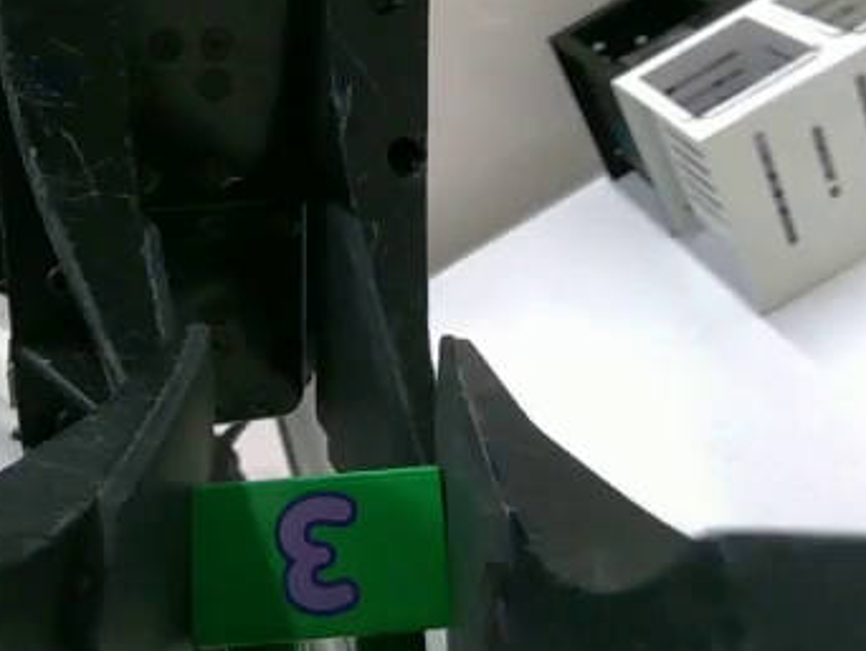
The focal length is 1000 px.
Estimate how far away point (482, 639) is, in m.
0.087
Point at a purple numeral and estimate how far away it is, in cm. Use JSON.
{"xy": [315, 594], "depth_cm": 12.5}
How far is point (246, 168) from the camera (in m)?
0.204
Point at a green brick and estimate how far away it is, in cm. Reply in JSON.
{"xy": [383, 581], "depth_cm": 12.5}
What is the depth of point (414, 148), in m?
0.193
